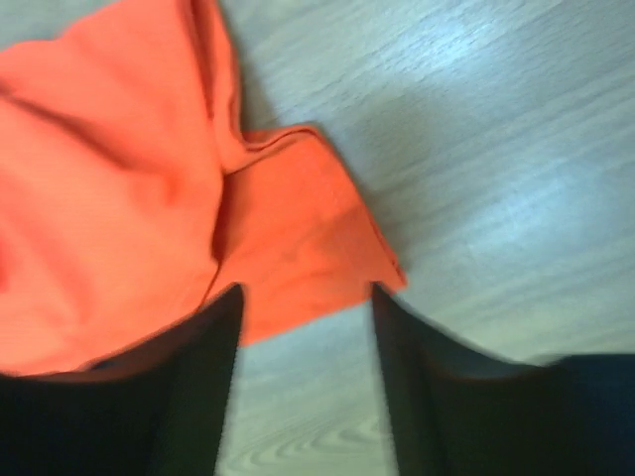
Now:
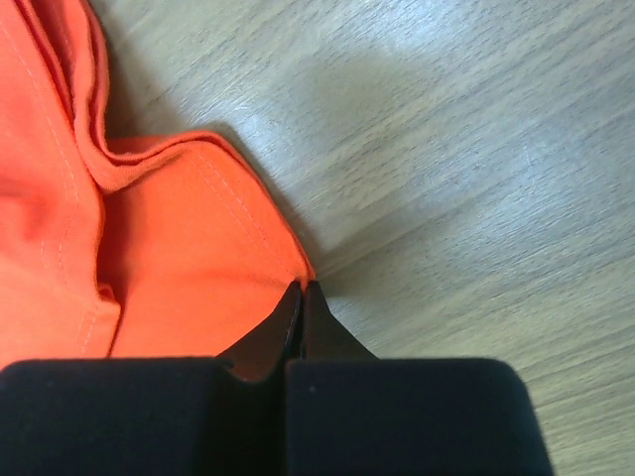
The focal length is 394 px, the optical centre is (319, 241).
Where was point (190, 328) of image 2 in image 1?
[271, 300]
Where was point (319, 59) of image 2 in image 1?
[403, 101]
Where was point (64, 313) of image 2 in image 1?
[171, 280]
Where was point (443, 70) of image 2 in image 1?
[495, 117]
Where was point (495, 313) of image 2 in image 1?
[520, 308]
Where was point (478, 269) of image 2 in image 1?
[509, 271]
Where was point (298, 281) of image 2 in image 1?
moved
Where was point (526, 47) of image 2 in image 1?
[560, 105]
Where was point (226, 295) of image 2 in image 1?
[306, 275]
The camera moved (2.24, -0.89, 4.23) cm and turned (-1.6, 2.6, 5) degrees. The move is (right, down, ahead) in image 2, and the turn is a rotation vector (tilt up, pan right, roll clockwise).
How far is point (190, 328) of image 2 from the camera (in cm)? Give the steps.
Same point in image 1: (271, 300)
Lens distortion: small
Corrected for the turn = (271, 300) rotated by (1.6, -2.6, -5) degrees = (258, 294)
Parallax in x = 258 − 190 = 68 px
Pixels from centre = 258 − 319 = -61 px
Depth = (focal length × move right − pixels from centre × move ahead) / parallax = (394 × 2.24 − (-61) × 4.23) / 68 = (882.56 − (-258.03)) / 68 = 1140.59 / 68 = 16.8 cm
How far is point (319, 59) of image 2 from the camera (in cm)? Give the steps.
Same point in image 1: (403, 101)
Lens distortion: small
Corrected for the turn = (403, 101) rotated by (1.6, -2.6, -5) degrees = (372, 84)
Parallax in x = 372 − 319 = 53 px
Pixels from centre = 372 − 319 = 53 px
Depth = (focal length × move right − pixels from centre × move ahead) / parallax = (394 × 2.24 − 53 × 4.23) / 53 = (882.56 − 224.19) / 53 = 658.37 / 53 = 12.4 cm
